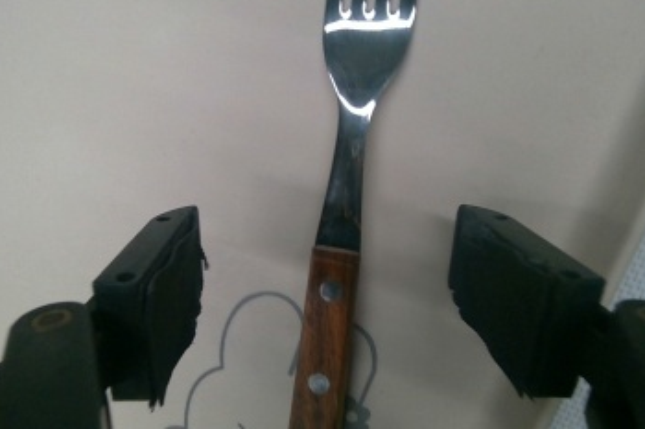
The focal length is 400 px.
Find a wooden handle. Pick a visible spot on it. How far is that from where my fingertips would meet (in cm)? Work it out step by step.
Where the fingertips would meet: pixel (324, 231), depth ~ 11.2 cm
Wooden handle: pixel (323, 350), depth ~ 9.5 cm
Ahead = object depth - fingertip depth = 9.5 - 11.2 = -1.7 cm
Right of the fingertips ~ -0.1 cm
Down from the fingertips ~ 2.8 cm
Total distance = sqrt(ahead**2 + right**2 + down**2) = sqrt((-1.7)**2 + (-0.1)**2 + 2.8**2) = 3.3 cm
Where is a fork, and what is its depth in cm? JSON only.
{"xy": [367, 34], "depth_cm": 11.2}
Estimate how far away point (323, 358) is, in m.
0.095
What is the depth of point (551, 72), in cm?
10.2
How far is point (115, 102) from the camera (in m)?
0.135
